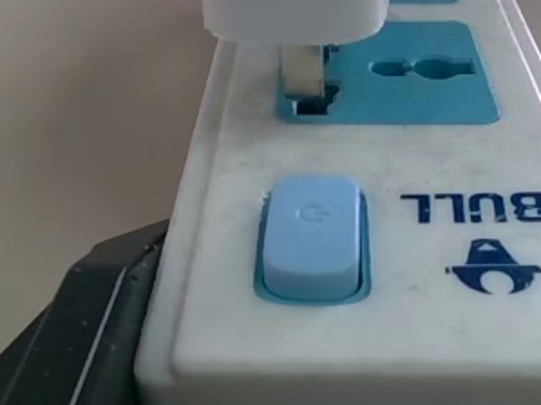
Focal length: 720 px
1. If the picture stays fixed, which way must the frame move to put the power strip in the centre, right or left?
Right
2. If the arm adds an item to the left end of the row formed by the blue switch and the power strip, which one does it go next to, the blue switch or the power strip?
The blue switch
